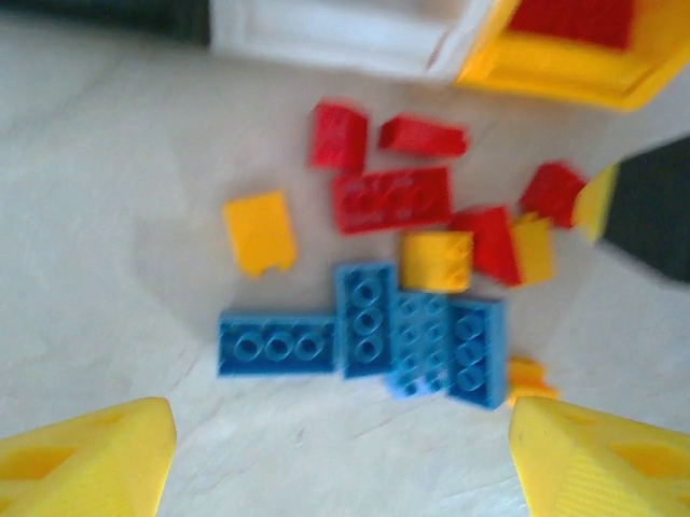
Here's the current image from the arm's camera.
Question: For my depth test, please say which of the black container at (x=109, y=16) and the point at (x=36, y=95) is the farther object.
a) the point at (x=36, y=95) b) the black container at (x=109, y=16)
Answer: a) the point at (x=36, y=95)

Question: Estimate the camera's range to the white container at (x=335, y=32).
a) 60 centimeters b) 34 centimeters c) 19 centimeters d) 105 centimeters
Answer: c) 19 centimeters

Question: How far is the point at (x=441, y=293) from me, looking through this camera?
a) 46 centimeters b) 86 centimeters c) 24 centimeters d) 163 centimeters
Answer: c) 24 centimeters

